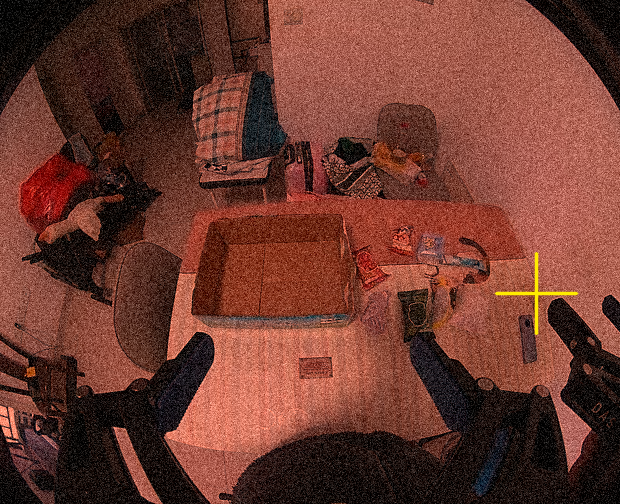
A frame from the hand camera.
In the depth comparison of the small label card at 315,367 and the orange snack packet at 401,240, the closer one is the small label card.
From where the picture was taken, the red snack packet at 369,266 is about 56.9 centimeters away.
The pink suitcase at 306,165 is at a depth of 113.8 centimeters.
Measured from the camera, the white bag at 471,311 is 48.2 centimeters away.
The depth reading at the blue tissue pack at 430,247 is 59.2 centimeters.
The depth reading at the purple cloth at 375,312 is 50.3 centimeters.
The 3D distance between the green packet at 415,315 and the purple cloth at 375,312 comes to 10.3 centimeters.
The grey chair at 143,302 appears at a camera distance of 50.3 centimeters.
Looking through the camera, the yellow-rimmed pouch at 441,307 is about 50.9 centimeters away.
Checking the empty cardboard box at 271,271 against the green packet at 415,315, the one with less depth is the green packet.
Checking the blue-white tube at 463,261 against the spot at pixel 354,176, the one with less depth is the blue-white tube at 463,261.
